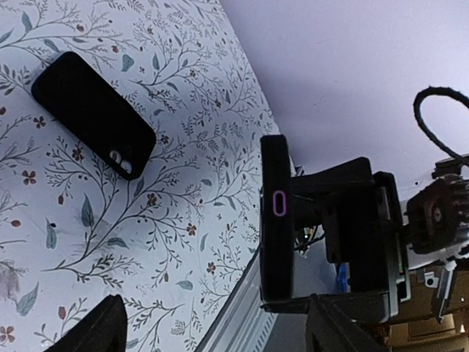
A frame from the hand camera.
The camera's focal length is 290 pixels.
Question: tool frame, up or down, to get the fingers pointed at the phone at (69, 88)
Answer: up

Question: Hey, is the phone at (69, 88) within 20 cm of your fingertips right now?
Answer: no

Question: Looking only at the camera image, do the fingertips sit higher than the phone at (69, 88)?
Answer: no

